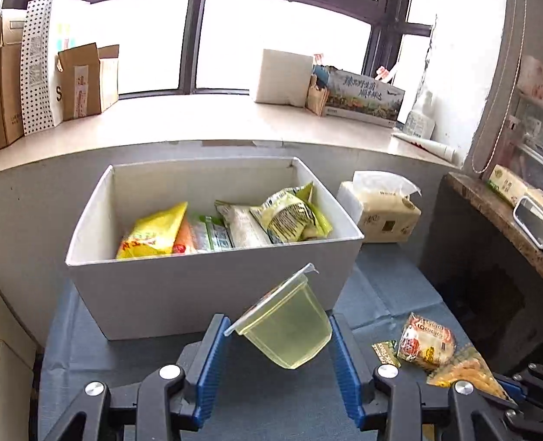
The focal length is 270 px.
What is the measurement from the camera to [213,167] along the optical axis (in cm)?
38.3

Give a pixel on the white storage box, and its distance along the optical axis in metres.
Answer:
(215,286), 0.235 metres

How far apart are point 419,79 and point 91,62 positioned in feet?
3.286

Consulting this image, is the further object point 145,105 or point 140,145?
point 145,105

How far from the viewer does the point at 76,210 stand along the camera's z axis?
40.3 centimetres

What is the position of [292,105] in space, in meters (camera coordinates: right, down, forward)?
(0.063, -0.368, 0.792)

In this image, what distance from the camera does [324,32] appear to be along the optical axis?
84.3 centimetres

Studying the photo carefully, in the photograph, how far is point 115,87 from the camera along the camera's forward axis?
0.686 m

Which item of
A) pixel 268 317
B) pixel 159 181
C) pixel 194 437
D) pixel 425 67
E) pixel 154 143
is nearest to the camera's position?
pixel 268 317

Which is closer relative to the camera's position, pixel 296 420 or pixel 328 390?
pixel 296 420

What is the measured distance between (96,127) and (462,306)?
1.575 meters

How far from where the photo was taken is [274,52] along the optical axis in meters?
0.674

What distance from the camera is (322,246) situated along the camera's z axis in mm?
246

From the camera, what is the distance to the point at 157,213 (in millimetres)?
360

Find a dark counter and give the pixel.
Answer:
[522,247]

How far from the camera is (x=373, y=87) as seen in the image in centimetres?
73.5

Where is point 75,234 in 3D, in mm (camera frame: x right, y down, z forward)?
(-187, 7, 204)

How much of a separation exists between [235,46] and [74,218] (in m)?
0.777

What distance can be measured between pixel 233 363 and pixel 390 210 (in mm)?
344
